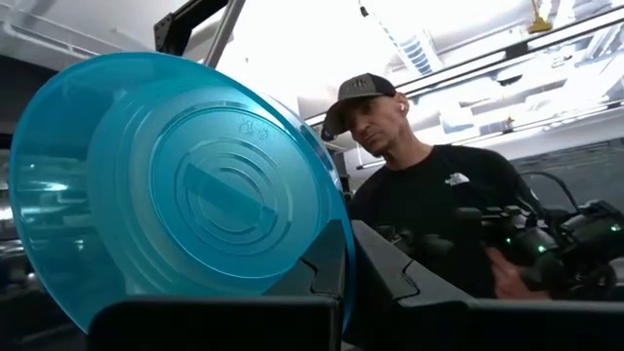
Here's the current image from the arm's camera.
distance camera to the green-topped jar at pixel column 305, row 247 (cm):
No green-topped jar in this image.
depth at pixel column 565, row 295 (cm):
40.7
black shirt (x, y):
column 428, row 195
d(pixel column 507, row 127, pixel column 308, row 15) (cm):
360.0
